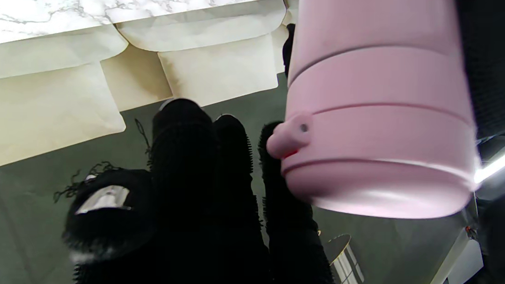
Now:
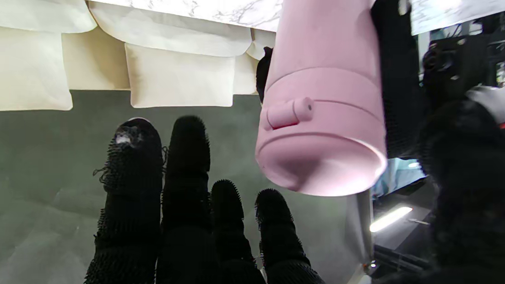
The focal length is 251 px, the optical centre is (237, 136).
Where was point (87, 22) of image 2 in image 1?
[120, 43]
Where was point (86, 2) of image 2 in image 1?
[113, 24]
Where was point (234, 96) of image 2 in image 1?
[278, 75]
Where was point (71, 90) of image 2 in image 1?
[121, 112]
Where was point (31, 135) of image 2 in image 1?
[99, 161]
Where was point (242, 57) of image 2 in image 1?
[279, 29]
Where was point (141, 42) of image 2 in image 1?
[172, 47]
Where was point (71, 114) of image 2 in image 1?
[127, 134]
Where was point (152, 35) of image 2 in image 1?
[181, 36]
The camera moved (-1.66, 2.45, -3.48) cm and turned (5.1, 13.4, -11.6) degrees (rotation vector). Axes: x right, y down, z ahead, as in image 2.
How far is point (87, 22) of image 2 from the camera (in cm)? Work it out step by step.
Match in image 1: (120, 43)
Lens distortion: small
Without the rotation = (120, 43) rotated by (-5.1, -13.4, 11.6) degrees = (67, 27)
Parallax in x = 67 − 87 = -20 px
Pixels from centre = 67 − 237 = -170 px
Depth = (focal length × move right − pixels from centre × move ahead) ÷ parallax = (251 × (-1.66) − (-170) × (-3.48)) ÷ (-20) = (-416.66 − 591.6) ÷ (-20) = -1008.26 ÷ (-20) = 50.4 cm
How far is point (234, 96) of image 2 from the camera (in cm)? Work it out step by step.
Match in image 1: (278, 75)
Lens distortion: small
Without the rotation = (278, 75) rotated by (-5.1, -13.4, 11.6) degrees = (228, 102)
Parallax in x = 228 − 234 = -6 px, too small to triangulate
Depth ≈ 79.4 cm
